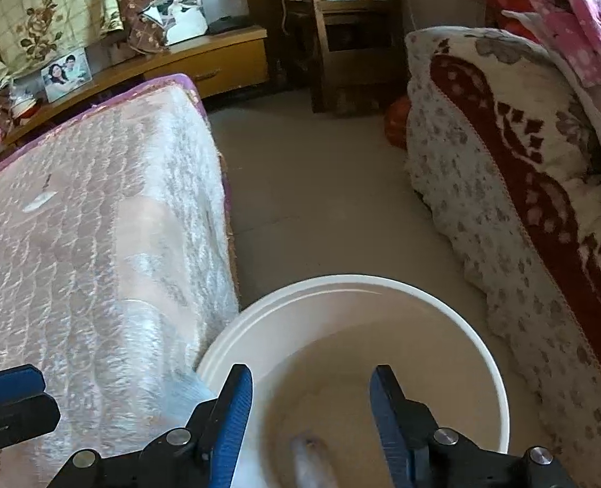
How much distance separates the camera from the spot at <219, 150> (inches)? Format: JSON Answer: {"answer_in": 49.7}
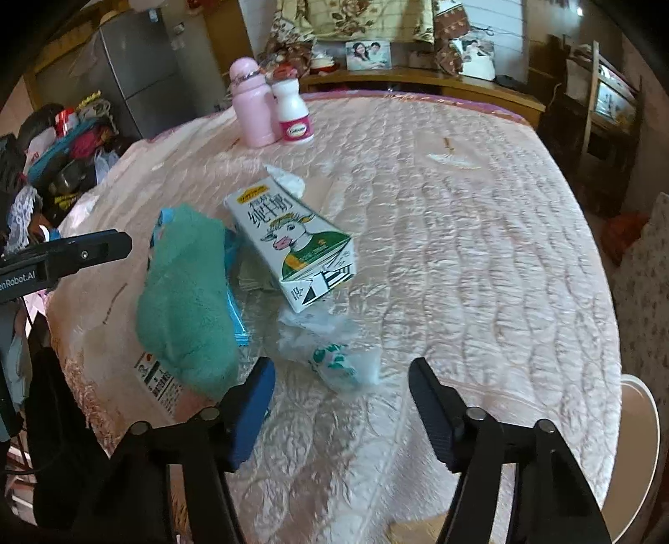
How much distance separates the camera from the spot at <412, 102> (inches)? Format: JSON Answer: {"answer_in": 17.4}
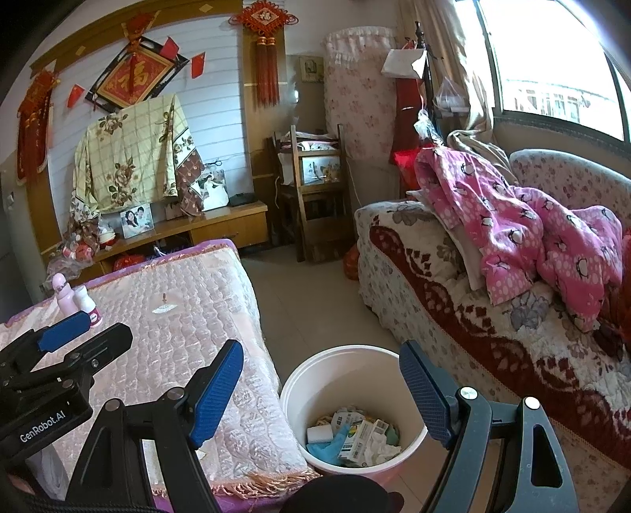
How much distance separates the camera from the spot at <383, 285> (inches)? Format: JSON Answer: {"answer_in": 36.5}
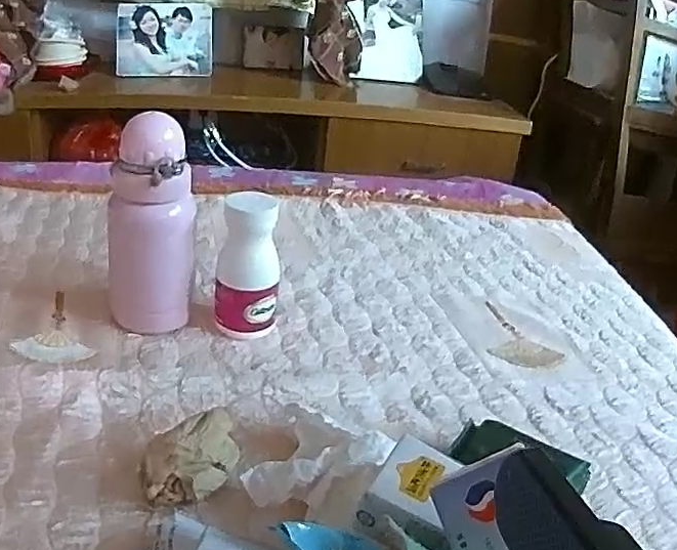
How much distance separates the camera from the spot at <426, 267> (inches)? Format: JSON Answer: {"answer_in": 25.3}
